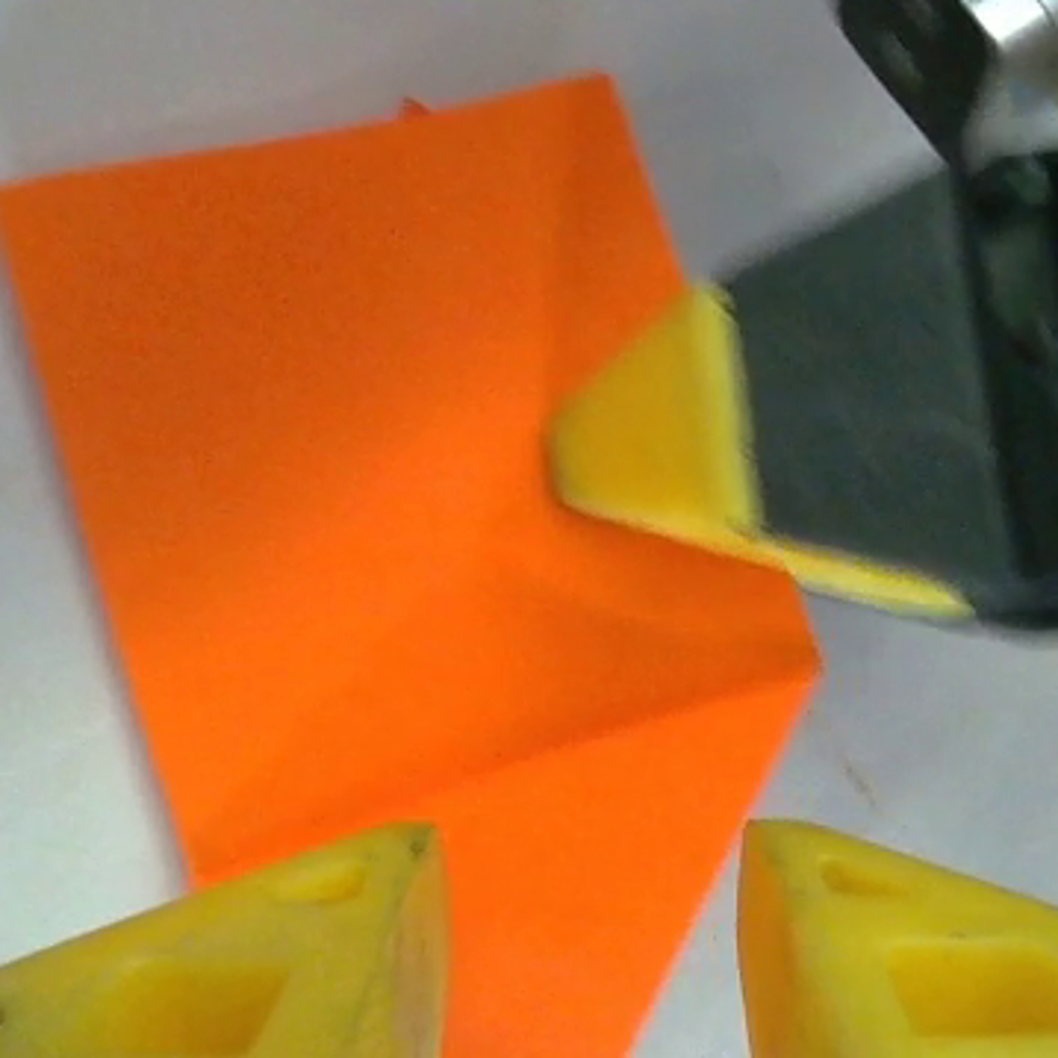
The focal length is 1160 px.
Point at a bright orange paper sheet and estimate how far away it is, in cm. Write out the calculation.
Pixel: (307, 346)
Edge pixels: (143, 718), (679, 545)
Span in the image = √((679 − 143)² + (718 − 545)²) = 563 px
Actual span ≈ 8.2 cm
Distance = focal length × actual span / span in the image = 1160 × 8.2 / 563 = 16.9 cm
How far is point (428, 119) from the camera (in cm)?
18.8
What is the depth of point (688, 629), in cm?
17.8
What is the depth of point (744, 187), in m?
0.254
